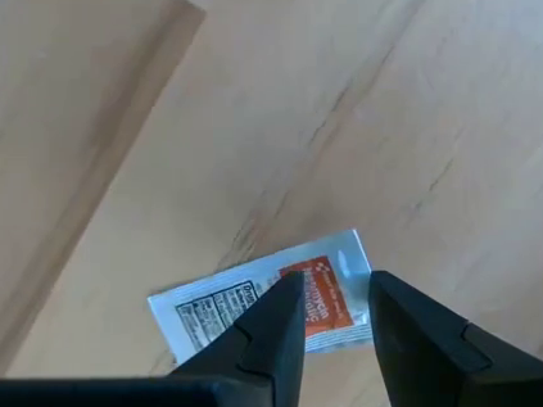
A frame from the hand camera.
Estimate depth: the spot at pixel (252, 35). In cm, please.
About 11.7cm.
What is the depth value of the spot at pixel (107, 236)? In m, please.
About 0.131m.
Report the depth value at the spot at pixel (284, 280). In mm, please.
About 97mm.
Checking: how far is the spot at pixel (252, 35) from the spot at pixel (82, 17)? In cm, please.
About 4.9cm.
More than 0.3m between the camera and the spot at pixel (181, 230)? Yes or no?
No.
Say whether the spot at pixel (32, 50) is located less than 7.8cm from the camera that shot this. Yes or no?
No.
